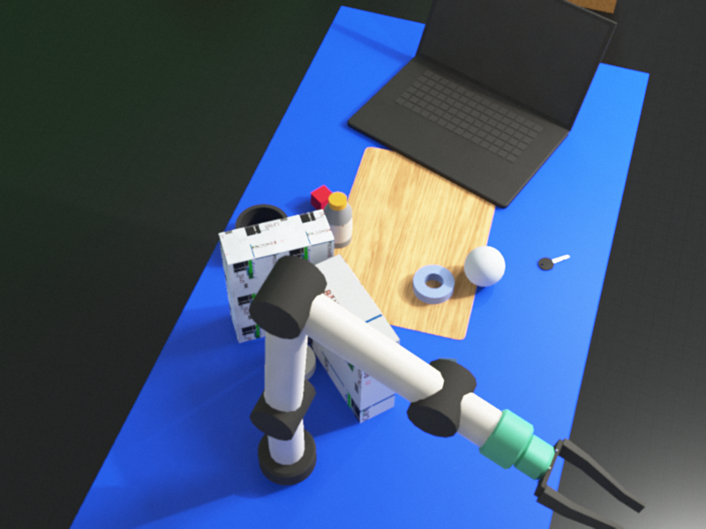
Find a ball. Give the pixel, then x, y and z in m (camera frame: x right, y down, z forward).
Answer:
(484,266), at (0.212, 0.004, 1.644)

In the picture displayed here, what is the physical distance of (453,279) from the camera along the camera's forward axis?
1.68 meters

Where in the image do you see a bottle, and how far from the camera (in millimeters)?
(339, 219), 1679 millimeters

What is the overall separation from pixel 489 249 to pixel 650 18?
220.2 cm

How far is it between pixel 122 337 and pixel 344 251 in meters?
1.17

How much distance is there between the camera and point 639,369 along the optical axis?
2.67 meters

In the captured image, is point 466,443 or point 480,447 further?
point 466,443

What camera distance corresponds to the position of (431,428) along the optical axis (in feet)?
4.03

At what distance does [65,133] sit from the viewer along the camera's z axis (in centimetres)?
316.5

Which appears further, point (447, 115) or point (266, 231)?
point (447, 115)

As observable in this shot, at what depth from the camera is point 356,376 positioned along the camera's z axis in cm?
144.7

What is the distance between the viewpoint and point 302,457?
1.47 metres

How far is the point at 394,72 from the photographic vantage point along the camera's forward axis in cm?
200.7

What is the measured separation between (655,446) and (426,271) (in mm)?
1152

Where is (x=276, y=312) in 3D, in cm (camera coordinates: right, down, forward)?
(-8.4, 5.3, 111.7)

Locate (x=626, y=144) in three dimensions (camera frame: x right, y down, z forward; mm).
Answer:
(511, -225, 1897)

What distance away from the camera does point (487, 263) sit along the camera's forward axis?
1644 mm

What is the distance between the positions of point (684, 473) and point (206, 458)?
1.45 meters

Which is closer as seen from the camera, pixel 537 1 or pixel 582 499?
pixel 537 1
